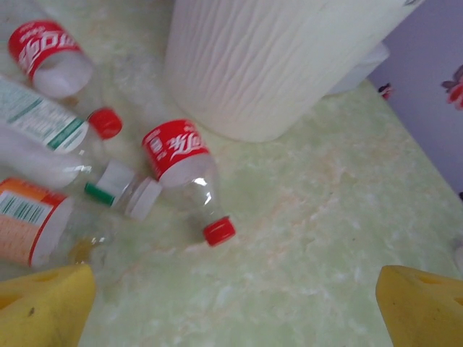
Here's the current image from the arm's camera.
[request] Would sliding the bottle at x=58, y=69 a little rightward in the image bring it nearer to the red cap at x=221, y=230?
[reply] yes
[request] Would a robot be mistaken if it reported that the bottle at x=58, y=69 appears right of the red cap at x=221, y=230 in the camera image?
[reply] yes
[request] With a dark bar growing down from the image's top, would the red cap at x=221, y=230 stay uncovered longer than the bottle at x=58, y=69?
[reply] yes
